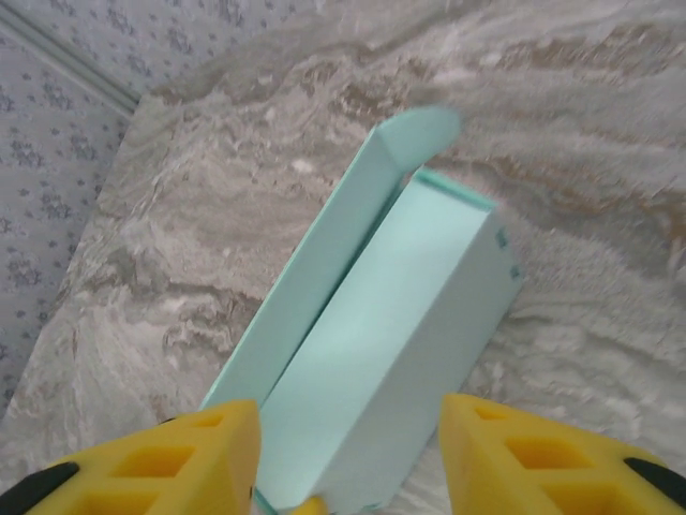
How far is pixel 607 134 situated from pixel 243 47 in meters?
0.50

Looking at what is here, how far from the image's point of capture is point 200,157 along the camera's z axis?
20.81 inches

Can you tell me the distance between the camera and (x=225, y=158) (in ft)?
1.62

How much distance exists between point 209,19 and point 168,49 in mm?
110

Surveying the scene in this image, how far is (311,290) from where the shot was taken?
17.1 cm

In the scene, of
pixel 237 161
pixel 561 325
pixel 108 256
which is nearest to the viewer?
pixel 561 325

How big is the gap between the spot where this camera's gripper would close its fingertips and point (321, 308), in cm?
9.0

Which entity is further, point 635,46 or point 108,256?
point 108,256

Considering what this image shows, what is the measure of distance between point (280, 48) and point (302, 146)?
0.19 m

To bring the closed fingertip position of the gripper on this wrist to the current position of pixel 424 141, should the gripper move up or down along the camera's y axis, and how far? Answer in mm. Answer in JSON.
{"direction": "up", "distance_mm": 83}

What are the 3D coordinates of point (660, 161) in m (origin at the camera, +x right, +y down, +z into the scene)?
(0.177, -0.054, 0.232)

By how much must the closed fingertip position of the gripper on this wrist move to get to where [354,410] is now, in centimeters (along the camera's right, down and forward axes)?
(0.3, 2.4, 7.0)

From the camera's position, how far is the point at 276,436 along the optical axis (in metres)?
0.17

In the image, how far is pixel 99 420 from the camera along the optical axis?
42.8 centimetres

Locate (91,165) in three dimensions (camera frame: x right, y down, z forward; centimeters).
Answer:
(-44.5, -16.2, 73.0)

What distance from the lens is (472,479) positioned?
73mm

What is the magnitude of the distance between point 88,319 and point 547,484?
0.59 meters

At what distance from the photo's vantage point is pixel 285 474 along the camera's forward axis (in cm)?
16.4

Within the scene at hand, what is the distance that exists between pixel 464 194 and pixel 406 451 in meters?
0.14

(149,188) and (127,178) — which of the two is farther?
(127,178)

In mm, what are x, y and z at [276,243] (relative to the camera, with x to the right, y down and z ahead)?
(-63, -14, 385)

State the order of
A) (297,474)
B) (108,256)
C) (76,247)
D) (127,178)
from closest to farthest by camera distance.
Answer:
(297,474) → (108,256) → (127,178) → (76,247)

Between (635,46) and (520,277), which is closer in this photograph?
(520,277)

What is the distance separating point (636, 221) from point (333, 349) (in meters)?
0.18

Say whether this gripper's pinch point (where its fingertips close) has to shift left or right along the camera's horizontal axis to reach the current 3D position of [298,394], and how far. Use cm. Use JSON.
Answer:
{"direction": "left", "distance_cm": 2.0}

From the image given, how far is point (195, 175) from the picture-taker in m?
0.52

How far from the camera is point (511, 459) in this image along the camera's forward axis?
6.4 centimetres
